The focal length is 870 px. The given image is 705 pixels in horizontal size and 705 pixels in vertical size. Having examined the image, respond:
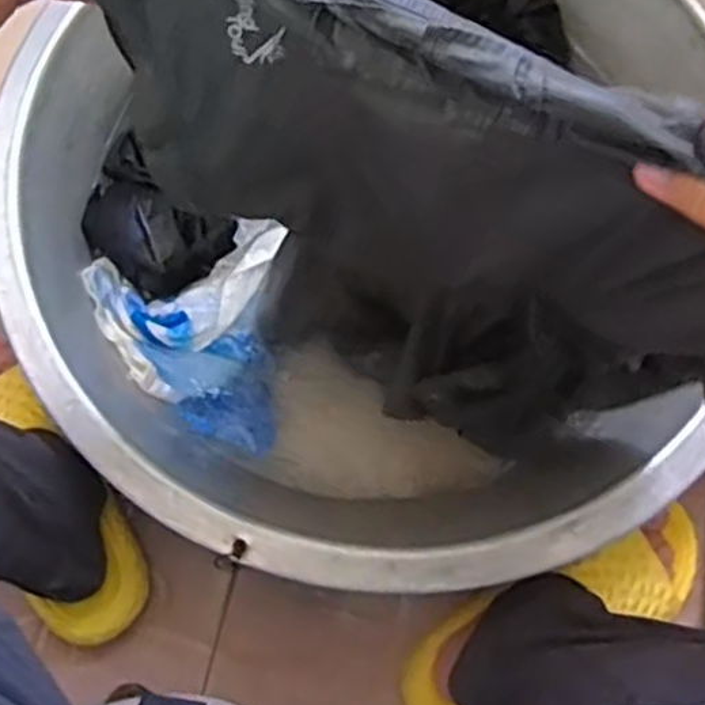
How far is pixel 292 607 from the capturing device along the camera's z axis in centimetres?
79.3

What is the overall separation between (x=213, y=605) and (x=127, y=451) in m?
0.21

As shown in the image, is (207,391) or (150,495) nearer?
(150,495)

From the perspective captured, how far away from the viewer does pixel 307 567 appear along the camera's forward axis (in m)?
0.64

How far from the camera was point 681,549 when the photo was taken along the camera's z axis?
790 millimetres

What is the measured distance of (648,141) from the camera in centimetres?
34.1

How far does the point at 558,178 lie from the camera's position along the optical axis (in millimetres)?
401

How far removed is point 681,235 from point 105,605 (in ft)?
1.80

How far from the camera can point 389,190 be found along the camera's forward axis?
18.64 inches

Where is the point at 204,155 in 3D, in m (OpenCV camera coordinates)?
(-0.084, -0.111, 0.482)

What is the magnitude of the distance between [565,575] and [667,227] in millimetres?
405

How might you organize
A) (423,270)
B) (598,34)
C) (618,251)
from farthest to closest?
(598,34), (423,270), (618,251)

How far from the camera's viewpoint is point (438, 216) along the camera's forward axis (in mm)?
477

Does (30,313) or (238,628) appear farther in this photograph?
(238,628)

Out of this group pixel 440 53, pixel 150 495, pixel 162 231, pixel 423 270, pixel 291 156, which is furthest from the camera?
pixel 162 231

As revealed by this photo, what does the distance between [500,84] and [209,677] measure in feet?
1.96

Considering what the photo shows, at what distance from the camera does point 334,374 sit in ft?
2.54

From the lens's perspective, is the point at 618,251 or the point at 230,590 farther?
the point at 230,590

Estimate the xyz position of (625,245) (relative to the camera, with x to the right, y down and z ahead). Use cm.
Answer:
(12.7, -5.1, 41.6)

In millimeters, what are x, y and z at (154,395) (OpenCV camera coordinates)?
(-173, 37, 755)

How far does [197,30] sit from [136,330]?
397 millimetres

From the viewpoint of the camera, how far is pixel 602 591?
0.72 meters

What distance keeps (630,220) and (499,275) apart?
11.2 cm
